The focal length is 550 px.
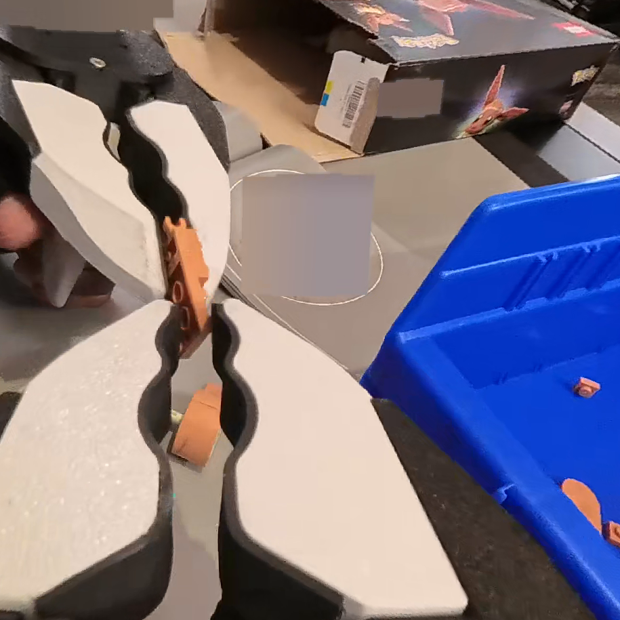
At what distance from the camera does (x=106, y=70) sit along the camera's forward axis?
19.2 centimetres

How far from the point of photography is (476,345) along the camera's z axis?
23.9 cm

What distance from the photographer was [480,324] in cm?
22.8

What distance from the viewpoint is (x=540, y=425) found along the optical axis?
26.5 centimetres
